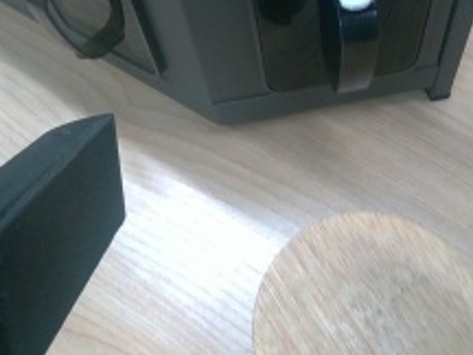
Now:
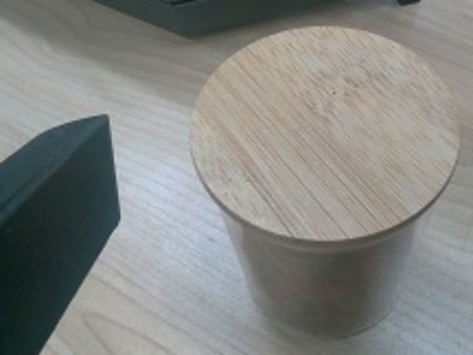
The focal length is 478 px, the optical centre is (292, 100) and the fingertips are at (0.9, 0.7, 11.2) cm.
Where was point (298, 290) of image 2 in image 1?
out of view
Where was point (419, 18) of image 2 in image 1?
[447, 117]
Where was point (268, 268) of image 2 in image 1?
out of view
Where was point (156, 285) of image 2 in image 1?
out of view
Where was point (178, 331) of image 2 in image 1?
out of view
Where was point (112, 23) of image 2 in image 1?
[151, 100]
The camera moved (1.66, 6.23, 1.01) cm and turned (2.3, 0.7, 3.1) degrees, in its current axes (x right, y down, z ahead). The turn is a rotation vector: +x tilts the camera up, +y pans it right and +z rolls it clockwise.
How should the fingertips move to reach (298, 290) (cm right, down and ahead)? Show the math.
In image 1: out of view, so can't triangulate
Depth ≈ 13.2 cm
Right of the camera = (x - centre x) × depth / focal length = (298 - 292) × 13.2 / 478 = 0.2 cm
Down from the camera = (y - centre y) × depth / focal length = (290 - 100) × 13.2 / 478 = 5.2 cm
From the fingertips = (right, down, depth) - fingertips = (0.2, 5.2, 13.2) - (0.9, 0.7, 11.2) = (-0.7, 4.5, 2.0) cm
Between the fingers? no
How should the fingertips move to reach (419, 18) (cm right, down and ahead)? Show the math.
In image 1: (447, 117)
Lens distortion: small
Without the rotation = (447, 117) rotated by (-2.3, -0.7, -3.1) degrees = (442, 128)
Disparity in y = 128 - 18 = 110 px
Pixels from centre = 128 - 100 = 28 px
Depth = (focal length × move down - pixels from centre × move ahead) / disparity = (478 × 6.23 - 28 × 1.01) / 110 = (2977.94 - 28.28) / 110 = 2949.66 / 110 = 26.8 cm
Right of the camera = (x - centre x) × depth / focal length = (419 - 292) × 26.8 / 478 = 7.1 cm
Down from the camera = (y - centre y) × depth / focal length = (18 - 100) × 26.8 / 478 = -4.6 cm
From the fingertips = (right, down, depth) - fingertips = (7.1, -4.6, 26.8) - (0.9, 0.7, 11.2) = (6.2, -5.3, 15.6) cm
Between the fingers? no
